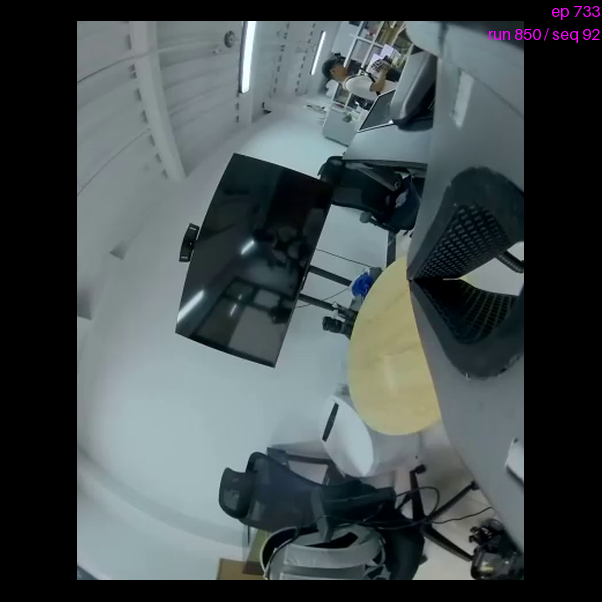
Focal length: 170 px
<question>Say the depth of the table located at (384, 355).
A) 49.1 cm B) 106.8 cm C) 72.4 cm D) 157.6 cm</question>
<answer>A</answer>
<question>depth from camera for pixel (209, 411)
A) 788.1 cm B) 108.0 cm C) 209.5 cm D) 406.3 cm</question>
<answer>B</answer>
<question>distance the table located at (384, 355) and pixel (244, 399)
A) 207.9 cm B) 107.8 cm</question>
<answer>B</answer>
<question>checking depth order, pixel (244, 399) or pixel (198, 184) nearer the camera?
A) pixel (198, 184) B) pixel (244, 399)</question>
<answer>B</answer>
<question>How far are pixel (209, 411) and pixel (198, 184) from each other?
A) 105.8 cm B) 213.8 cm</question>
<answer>B</answer>
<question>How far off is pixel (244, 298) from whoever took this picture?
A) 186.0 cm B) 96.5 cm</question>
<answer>B</answer>
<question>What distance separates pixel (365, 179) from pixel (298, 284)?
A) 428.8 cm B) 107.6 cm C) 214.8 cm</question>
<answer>B</answer>
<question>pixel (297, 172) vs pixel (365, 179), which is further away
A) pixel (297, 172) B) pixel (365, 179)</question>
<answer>B</answer>
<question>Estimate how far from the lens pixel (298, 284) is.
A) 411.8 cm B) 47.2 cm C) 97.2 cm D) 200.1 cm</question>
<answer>C</answer>
